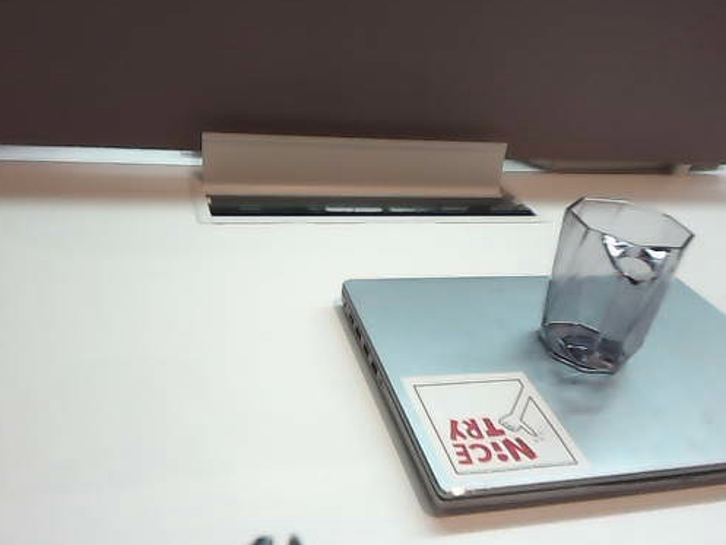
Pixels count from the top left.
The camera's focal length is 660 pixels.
the point at <199, 503>/the point at <308, 28> closer to camera = point at <199, 503>
Euclidean the point at <452, 433>–the point at <44, 441> (mm) = 235
sensor-to-point at <615, 347> distance (mm) = 463
distance from camera to the point at <44, 441> (mm) = 370
depth at the point at <365, 310> (mm) = 500
the point at <452, 433> z-depth (mm) = 395
camera range to the point at <666, 491> (mm) = 406
